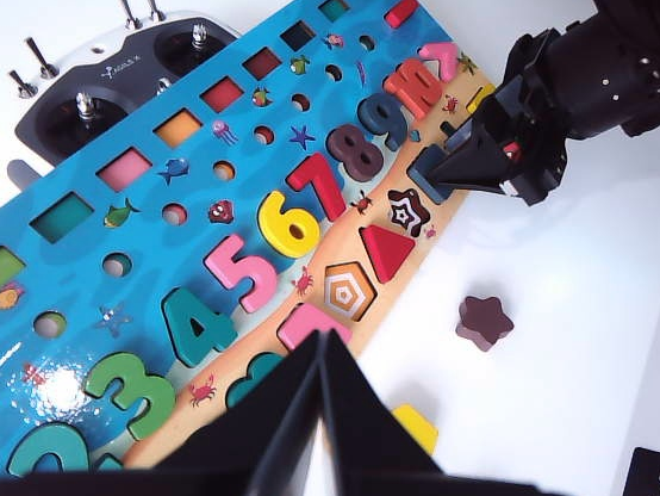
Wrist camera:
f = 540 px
Okay, how far behind the spot at pixel (562, 103) does the spot at pixel (568, 385) sit?
[A] 54mm [B] 93mm
A
Work out which of the spot at pixel (125, 230) and the spot at pixel (579, 382) is closer to the camera.
[A] the spot at pixel (579, 382) [B] the spot at pixel (125, 230)
B
Let me know the depth of the spot at pixel (571, 384).
[A] 329mm [B] 166mm
A
Tell me if the spot at pixel (580, 94) is nearer to the camera than 610mm.
[A] Yes [B] No
A
Judging from the image, how far is the spot at pixel (580, 94) from the spot at pixel (263, 224)?
[A] 37mm [B] 17mm [C] 175mm [D] 80mm
C
camera to the spot at pixel (263, 224) distance pls
[A] 205mm [B] 298mm
B
what's the real distance the spot at pixel (571, 384) to the spot at pixel (125, 230)
[A] 534mm [B] 272mm [C] 139mm [D] 71mm
B
